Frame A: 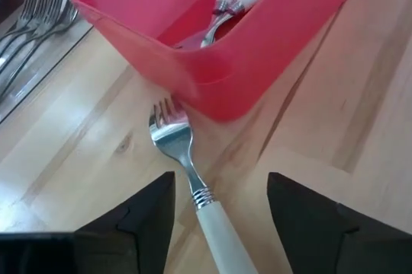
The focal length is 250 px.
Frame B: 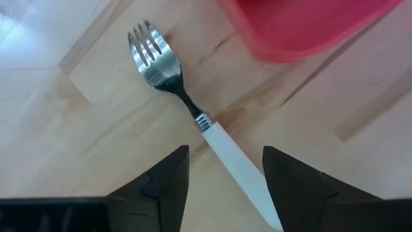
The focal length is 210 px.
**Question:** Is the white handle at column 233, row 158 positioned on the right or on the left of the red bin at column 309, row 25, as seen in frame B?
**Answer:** Left.

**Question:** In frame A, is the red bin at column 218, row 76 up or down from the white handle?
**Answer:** Up.

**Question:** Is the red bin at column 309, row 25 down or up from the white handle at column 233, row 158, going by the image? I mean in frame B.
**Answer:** Up.

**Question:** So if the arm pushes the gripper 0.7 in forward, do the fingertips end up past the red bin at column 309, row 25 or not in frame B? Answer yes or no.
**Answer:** No.

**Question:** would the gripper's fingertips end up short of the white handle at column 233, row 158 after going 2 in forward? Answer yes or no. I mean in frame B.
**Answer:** No.

